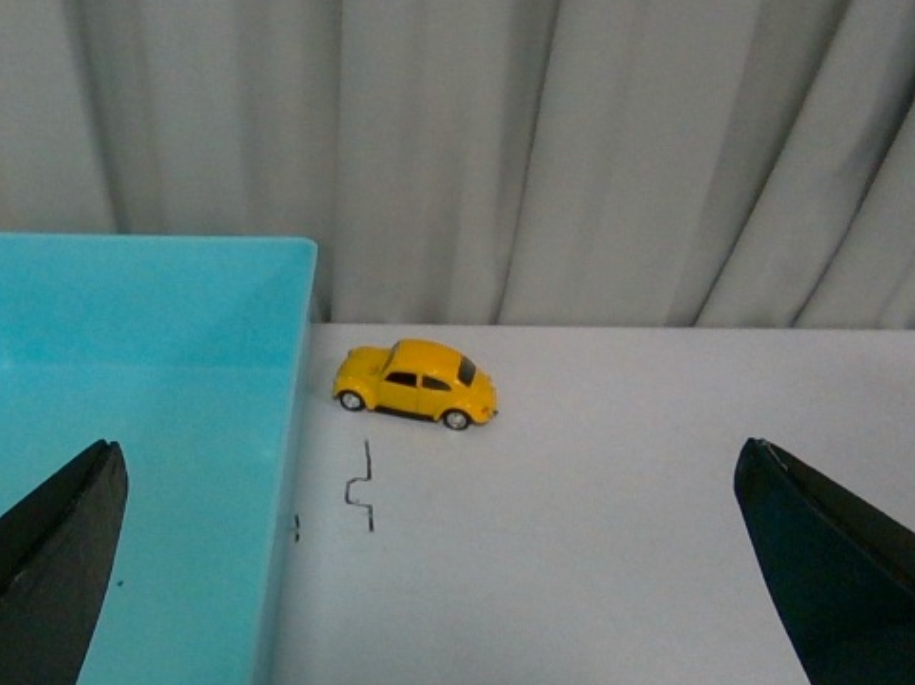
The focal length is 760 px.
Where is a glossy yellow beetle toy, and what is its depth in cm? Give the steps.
Location: (421, 379)
Edges: (341, 366), (496, 395)
Size in pixels = √((496 − 341)² + (395 − 366)²) = 158 px
Physical size ≈ 10.1 cm
Distance = focal length × physical size ÷ size in pixels = 760 × 10.1 ÷ 158 = 48.6 cm
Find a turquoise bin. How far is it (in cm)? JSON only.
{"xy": [19, 351], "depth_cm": 53.5}
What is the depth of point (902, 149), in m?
0.497
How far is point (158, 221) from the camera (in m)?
0.549
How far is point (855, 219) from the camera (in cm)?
53.7
